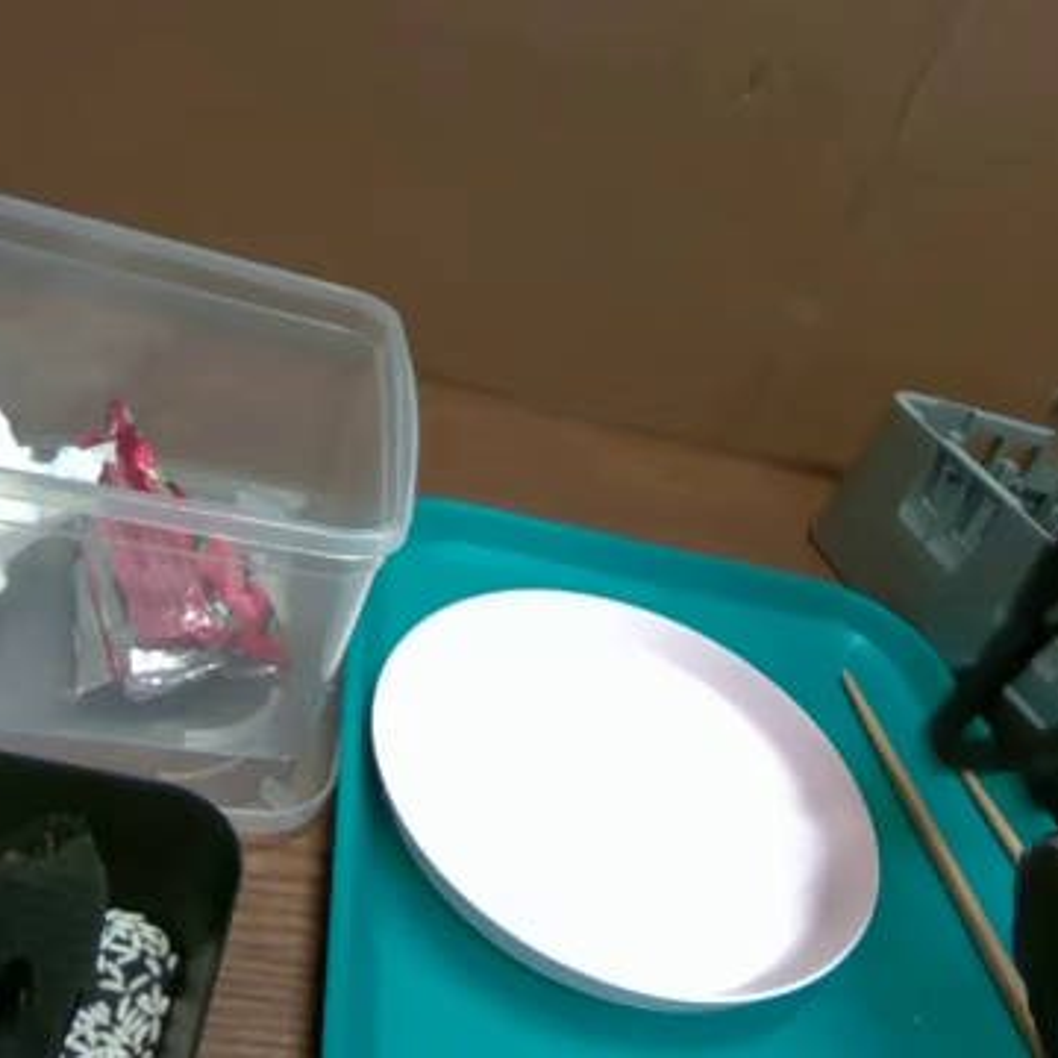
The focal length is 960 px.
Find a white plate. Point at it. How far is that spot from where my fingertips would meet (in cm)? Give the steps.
Where the fingertips would meet: pixel (556, 869), depth ~ 9.5 cm
White plate: pixel (624, 792), depth ~ 34.9 cm
Forward = object depth - fingertip depth = 34.9 - 9.5 = 25.4 cm
Right of the fingertips ~ 2.2 cm
Down from the fingertips ~ 6.1 cm
Total distance = sqrt(forward**2 + right**2 + down**2) = sqrt(25.4**2 + 2.2**2 + 6.1**2) = 26.2 cm
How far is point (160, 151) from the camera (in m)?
0.521
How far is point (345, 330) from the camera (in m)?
0.390
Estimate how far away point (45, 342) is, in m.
0.380
